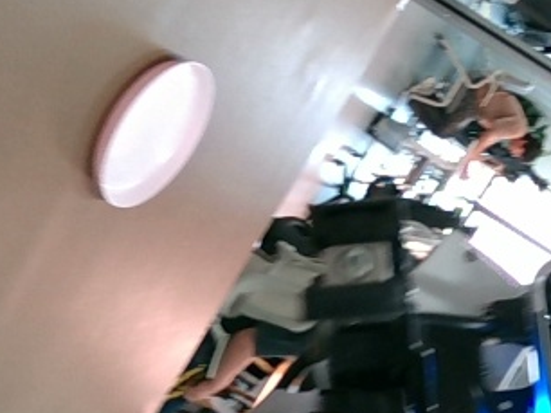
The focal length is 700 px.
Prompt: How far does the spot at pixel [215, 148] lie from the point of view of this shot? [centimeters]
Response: 104.9 cm

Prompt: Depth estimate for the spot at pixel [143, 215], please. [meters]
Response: 0.960 m

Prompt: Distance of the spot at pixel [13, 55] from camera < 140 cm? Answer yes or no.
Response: yes

